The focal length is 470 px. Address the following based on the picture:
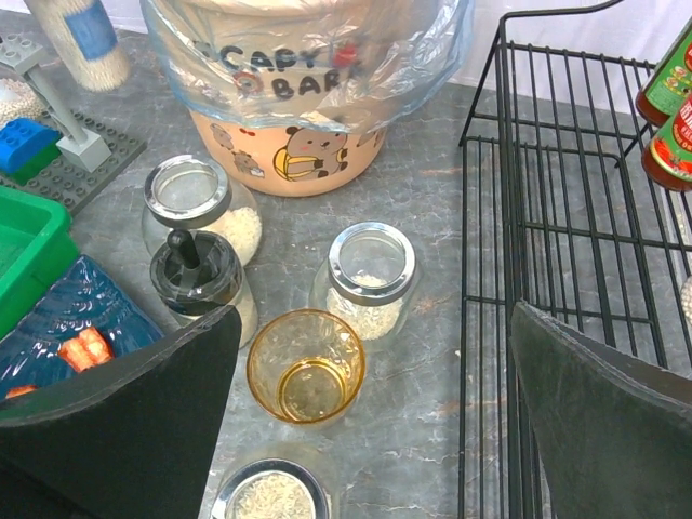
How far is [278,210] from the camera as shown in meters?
0.51

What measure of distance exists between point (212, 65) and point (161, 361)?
12.38 inches

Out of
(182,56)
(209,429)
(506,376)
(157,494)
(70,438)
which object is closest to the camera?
(70,438)

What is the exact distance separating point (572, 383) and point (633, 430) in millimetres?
25

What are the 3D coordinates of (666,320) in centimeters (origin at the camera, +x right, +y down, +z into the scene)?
(31.9, 6.1, 44.1)

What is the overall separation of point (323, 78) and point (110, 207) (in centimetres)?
29.0

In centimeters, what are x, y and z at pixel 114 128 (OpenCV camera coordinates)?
(-27.0, -15.4, 56.4)

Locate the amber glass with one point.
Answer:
[306,367]

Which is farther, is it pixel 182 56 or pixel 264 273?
pixel 264 273

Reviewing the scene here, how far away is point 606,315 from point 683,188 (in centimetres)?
11.5

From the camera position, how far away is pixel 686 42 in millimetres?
336

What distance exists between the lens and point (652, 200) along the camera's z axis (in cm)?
52.0

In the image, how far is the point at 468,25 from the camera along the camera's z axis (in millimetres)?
365

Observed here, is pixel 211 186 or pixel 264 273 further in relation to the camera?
pixel 264 273

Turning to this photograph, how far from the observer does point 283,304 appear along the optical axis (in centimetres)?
45.6

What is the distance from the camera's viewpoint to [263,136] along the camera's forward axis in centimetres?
41.7

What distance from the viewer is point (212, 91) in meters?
0.38

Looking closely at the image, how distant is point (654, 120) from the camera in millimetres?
382
